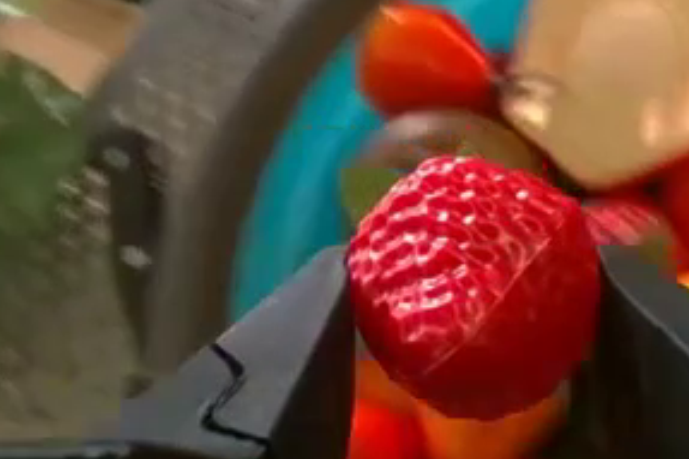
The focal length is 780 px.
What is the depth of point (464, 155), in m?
0.157
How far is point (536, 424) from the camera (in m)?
0.134
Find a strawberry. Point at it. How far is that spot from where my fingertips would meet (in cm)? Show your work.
Where the fingertips would meet: at (479, 271), depth ≈ 10.9 cm
Strawberry: at (471, 251), depth ≈ 8.8 cm
Ahead = object depth − fingertip depth = 8.8 − 10.9 = -2.1 cm
Right of the fingertips ≈ -0.3 cm
Down from the fingertips ≈ -0.6 cm
Distance = √(ahead² + right² + down²) = √((-2.1)² + (-0.3)² + (-0.6)²) = 2.2 cm
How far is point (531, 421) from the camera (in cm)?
13.3
